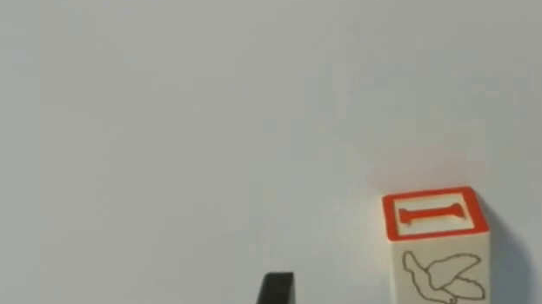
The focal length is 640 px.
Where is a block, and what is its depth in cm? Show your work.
Pixel: (437, 229)
Opposite edges: (391, 260), (488, 249)
Span in the image = √((488 - 391)² + (260 - 249)²) = 98 px
True span ≈ 2.8 cm
Depth = focal length · true span / span in the image = 640 · 2.8 / 98 = 18.3 cm
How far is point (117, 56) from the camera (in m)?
0.180
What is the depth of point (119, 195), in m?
0.201
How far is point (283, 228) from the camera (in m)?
0.209
